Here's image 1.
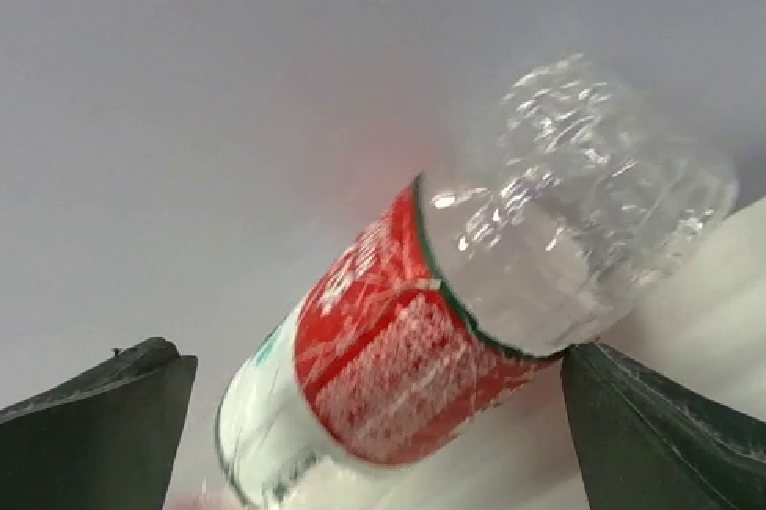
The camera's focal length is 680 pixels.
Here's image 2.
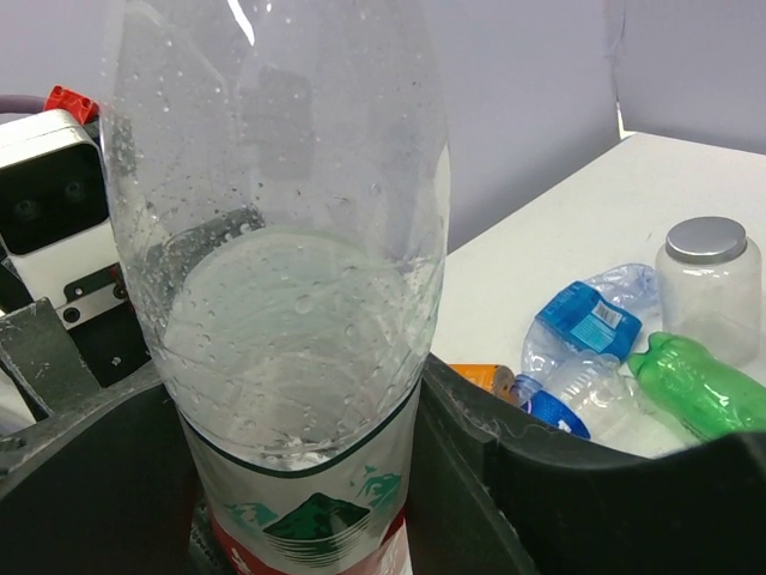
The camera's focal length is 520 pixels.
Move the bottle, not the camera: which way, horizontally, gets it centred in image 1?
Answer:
Left.
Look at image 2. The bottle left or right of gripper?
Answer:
Right.
